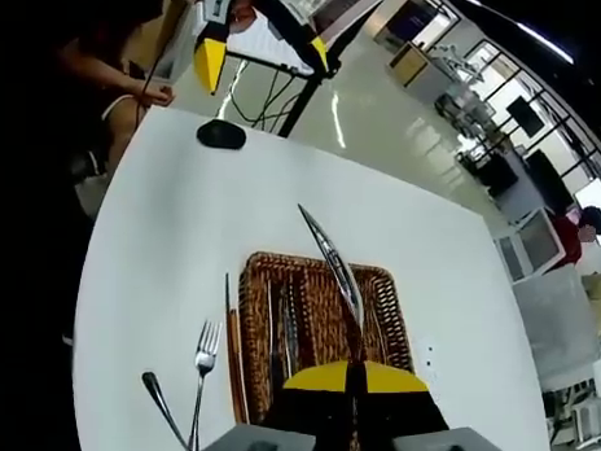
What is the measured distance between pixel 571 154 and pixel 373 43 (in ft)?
17.504

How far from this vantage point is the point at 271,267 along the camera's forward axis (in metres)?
0.412

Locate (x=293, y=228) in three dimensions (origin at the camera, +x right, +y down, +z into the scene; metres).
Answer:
(-0.013, 0.006, 0.490)

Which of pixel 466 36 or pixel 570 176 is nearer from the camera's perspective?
pixel 570 176

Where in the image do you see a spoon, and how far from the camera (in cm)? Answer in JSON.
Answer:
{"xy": [162, 407], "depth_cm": 25.0}

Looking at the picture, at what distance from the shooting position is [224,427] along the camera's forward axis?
0.269 meters

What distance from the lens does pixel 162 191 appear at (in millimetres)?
411

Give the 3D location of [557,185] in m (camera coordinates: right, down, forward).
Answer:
(4.494, -0.814, 3.223)

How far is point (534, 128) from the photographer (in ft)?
9.296

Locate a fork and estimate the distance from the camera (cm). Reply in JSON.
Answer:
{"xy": [201, 372], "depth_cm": 29.9}

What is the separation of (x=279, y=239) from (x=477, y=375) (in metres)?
0.560

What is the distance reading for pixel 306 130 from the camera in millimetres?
2355

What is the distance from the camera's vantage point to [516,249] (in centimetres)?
154.9

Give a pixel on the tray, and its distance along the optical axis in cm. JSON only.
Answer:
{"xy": [382, 314], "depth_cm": 44.4}

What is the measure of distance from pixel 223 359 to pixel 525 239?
2.068 meters

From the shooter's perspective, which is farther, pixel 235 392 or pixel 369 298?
pixel 369 298

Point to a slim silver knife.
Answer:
(338, 271)

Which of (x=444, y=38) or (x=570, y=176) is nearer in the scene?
(x=570, y=176)

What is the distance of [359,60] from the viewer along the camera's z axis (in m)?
4.268

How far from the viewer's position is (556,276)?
727mm

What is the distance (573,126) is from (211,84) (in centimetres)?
649.9
